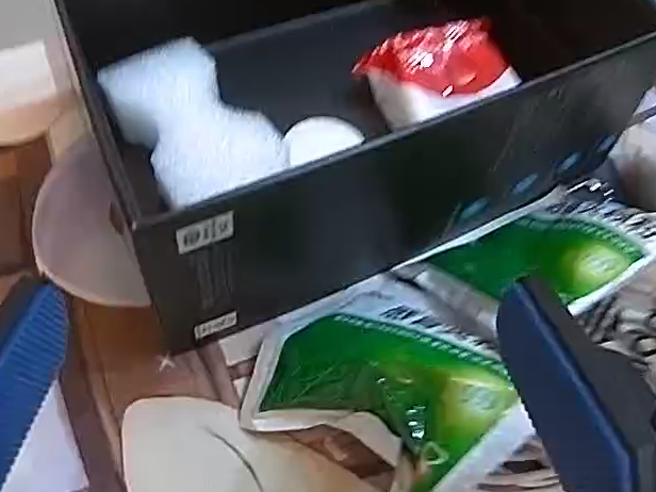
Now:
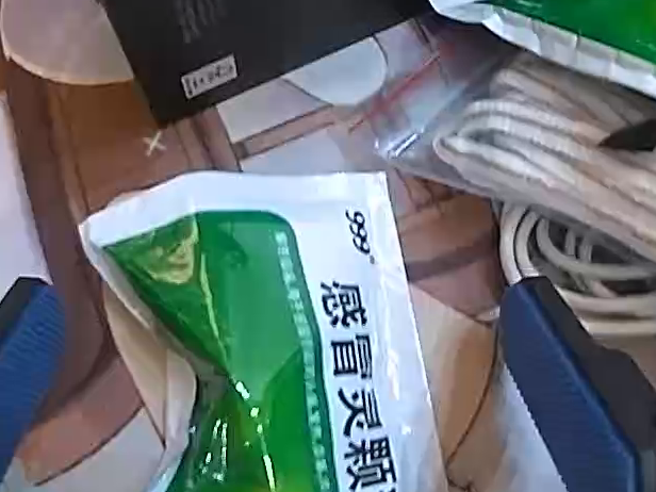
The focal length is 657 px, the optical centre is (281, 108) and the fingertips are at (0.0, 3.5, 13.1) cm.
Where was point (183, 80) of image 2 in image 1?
[196, 328]
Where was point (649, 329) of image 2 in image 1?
out of view
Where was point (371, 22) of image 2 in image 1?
[345, 281]
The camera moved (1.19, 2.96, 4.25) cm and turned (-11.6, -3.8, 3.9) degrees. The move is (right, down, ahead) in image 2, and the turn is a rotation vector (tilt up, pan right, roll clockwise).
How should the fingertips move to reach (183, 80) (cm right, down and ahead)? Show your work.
Same point in image 1: (196, 328)
Lens distortion: too large to triangulate
Depth ≈ 13.8 cm
Right of the camera = (x - centre x) · depth / focal length = (183 - 281) · 13.8 / 657 = -2.1 cm
Down from the camera = (y - centre y) · depth / focal length = (80 - 108) · 13.8 / 657 = -0.6 cm
Offset = (right, down, depth) - fingertips = (-2.1, -0.6, 13.8) - (0.0, 3.5, 13.1) = (-2.1, -4.1, 0.7) cm
If I closed now, would that point be between the fingertips? no
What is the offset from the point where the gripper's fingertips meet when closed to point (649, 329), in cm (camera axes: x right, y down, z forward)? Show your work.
Same point in image 1: out of view, so can't triangulate
Depth ≈ 11.1 cm
Right of the camera ≈ 7.4 cm
Down from the camera ≈ 4.4 cm
Offset = (right, down, depth) - fingertips = (7.4, 4.4, 11.1) - (0.0, 3.5, 13.1) = (7.4, 0.9, -2.0) cm
If I closed now, would that point be between the fingertips? no
